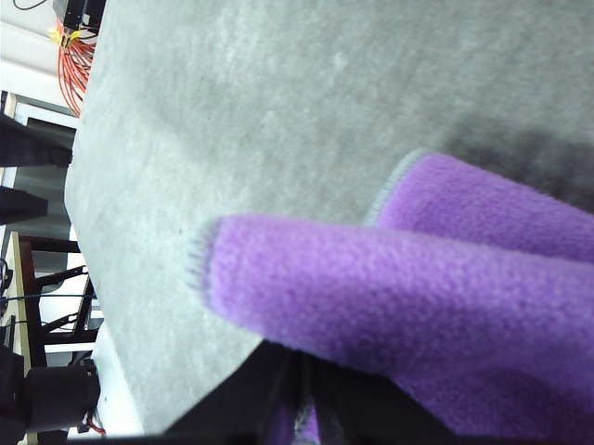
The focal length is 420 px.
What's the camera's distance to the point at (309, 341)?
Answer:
0.081 meters
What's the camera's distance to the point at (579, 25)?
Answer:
0.124 meters
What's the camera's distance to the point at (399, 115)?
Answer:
0.172 meters
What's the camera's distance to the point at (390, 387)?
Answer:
0.080 meters
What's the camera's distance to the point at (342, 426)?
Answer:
0.073 meters
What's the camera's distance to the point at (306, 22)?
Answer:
0.230 meters
